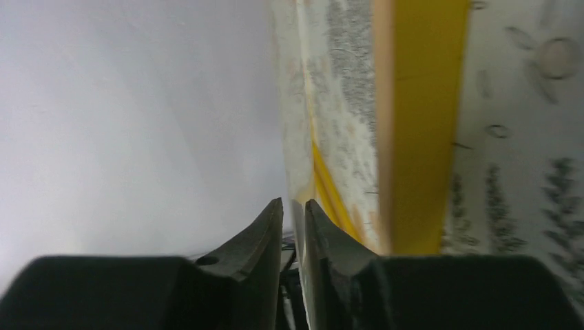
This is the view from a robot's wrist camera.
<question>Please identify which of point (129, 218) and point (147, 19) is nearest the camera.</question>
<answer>point (147, 19)</answer>
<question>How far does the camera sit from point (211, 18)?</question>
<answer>16.3 in</answer>
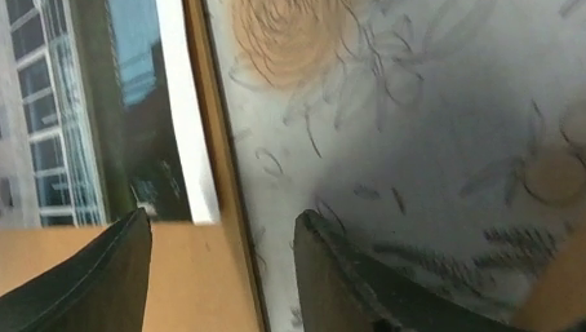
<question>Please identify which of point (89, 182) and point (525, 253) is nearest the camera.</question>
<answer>point (525, 253)</answer>
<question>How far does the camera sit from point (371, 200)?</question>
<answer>5.5 in</answer>
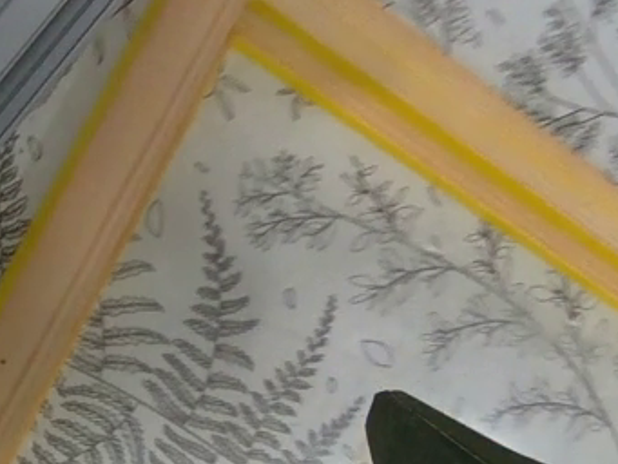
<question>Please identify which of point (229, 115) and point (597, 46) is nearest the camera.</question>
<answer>point (229, 115)</answer>
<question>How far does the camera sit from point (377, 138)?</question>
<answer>8.0 in</answer>
